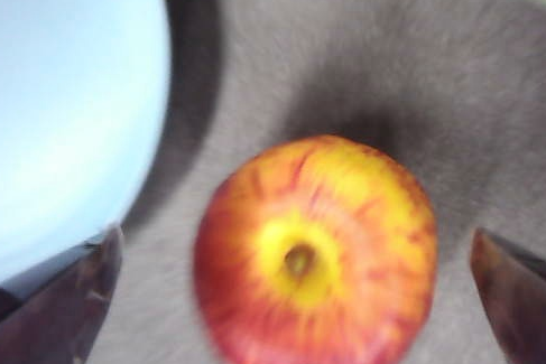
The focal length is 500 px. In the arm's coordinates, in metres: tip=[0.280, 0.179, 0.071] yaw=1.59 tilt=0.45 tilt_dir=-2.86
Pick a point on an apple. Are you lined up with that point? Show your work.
Apple: pixel (315, 261)
Going straight down, the gripper lands at: (298, 241)
Offset right in the image ≈ 0.005 m
Offset up in the image ≈ -0.005 m
Image right, in the arm's axes = (cos(yaw), sin(yaw)) = (cos(1.59), sin(1.59)) = (-0.019, 1.000)
Image up, in the arm's axes = (-sin(yaw), cos(yaw)) = (-1.000, -0.019)
Move = offset right × image right + offset up × image up = 0.005 × (-0.019, 1.000) + (-0.005) × (-1.000, -0.019) = (0.005, 0.005) m
Target = tip + move = (0.280, 0.179) + (0.005, 0.005) = (0.285, 0.184) m
Length of the move = √(0.005² + 0.005²) = 0.007 m
Lined up (within 0.02 m)? 0.007 < 0.02, so yes
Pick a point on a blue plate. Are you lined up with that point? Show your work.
Blue plate: pixel (27, 78)
Going straight down, the gripper lands at: (298, 241)
Offset right in the image ≈ -0.113 m
Offset up in the image ≈ 0.054 m
Image right, in the arm's axes = (cos(yaw), sin(yaw)) = (cos(1.59), sin(1.59)) = (-0.019, 1.000)
Image up, in the arm's axes = (-sin(yaw), cos(yaw)) = (-1.000, -0.019)
Move = offset right × image right + offset up × image up = -0.113 × (-0.019, 1.000) + 0.054 × (-1.000, -0.019) = (-0.052, -0.114) m
Target = tip + move = (0.280, 0.179) + (-0.052, -0.114) = (0.228, 0.065) m
Length of the move = √((-0.052)² + (-0.114)²) = 0.125 m
Lined up (within 0.02 m)? 0.125 ≥ 0.02, so no
